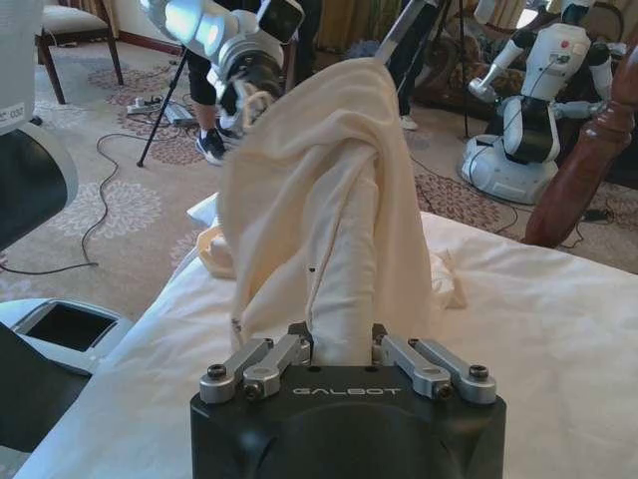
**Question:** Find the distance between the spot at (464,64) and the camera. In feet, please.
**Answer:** About 10.8 feet.

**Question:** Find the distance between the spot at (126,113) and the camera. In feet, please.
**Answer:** About 7.9 feet.

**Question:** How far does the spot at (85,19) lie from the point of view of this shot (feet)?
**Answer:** About 8.2 feet.

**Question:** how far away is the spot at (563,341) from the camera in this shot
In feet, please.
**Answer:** About 1.9 feet.

